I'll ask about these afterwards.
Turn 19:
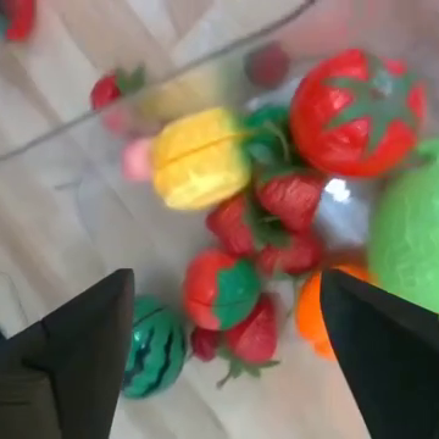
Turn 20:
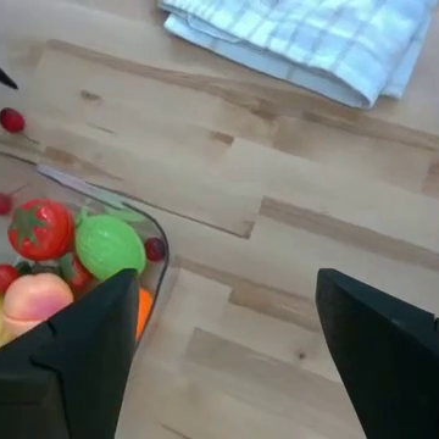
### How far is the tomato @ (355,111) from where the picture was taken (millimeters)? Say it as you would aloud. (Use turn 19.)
One hundred fifty-seven millimetres

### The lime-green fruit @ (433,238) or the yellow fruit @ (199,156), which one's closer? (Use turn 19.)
The lime-green fruit

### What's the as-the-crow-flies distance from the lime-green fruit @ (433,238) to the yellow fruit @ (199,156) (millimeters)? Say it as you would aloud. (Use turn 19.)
One hundred nine millimetres

